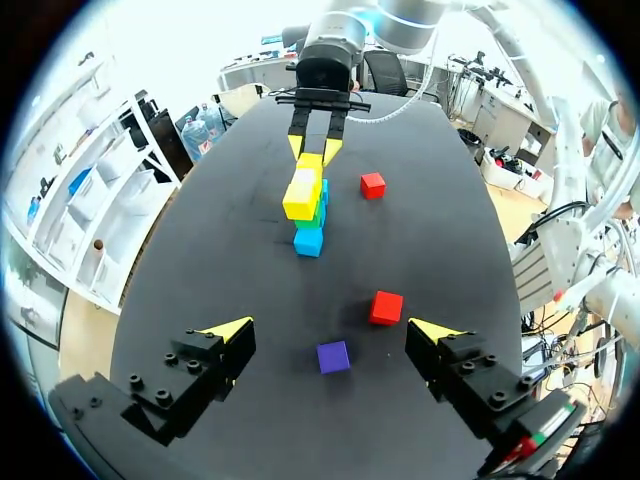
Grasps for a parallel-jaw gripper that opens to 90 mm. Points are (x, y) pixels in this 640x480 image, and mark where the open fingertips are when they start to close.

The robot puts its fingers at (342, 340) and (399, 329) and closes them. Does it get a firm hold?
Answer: No

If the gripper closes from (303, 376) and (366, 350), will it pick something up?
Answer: Yes

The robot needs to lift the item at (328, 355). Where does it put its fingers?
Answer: [[310, 361], [356, 353]]

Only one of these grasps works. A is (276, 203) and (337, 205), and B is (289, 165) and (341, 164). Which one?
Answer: A

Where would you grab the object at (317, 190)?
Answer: [[280, 200], [335, 190]]

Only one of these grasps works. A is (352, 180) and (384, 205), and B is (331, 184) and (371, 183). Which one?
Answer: A

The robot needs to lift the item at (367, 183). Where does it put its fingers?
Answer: [[353, 178], [390, 204]]

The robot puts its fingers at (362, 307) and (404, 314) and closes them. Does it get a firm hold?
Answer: Yes

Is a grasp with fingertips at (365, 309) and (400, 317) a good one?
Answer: Yes

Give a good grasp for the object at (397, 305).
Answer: [[362, 307], [404, 315]]

